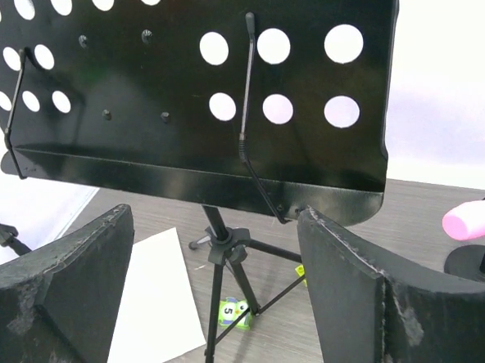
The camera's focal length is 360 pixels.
If you crop this photo a little at a time from the bottom edge, which of the pink microphone at 475,217 or the tripod leg at 217,279 gets cut off first?
The tripod leg.
After swapping the tripod leg at 217,279 with the pink microphone at 475,217, is the tripod leg at 217,279 on the right or left side of the pink microphone at 475,217, as seen by the camera?
Right.
If a cloth were dragged sideways across the view toward the right, which would be the final one it met, the pink microphone at 475,217 or the tripod leg at 217,279?
The pink microphone.
